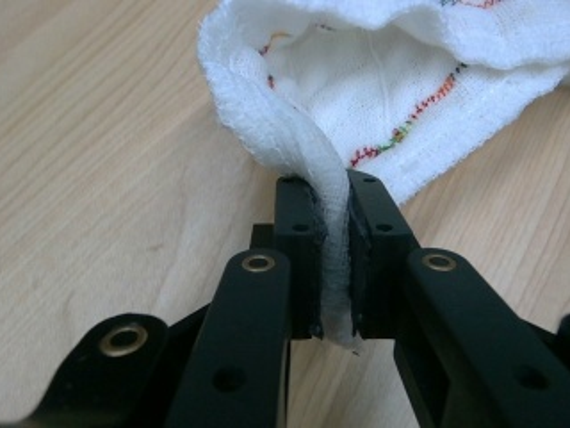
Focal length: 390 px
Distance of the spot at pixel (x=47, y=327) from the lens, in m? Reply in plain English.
0.115 m, roughly.
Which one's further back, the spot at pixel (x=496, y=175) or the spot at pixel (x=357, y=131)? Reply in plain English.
The spot at pixel (x=496, y=175) is the farther one.
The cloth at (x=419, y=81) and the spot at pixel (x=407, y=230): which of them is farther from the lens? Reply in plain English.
The cloth at (x=419, y=81), I'd say.
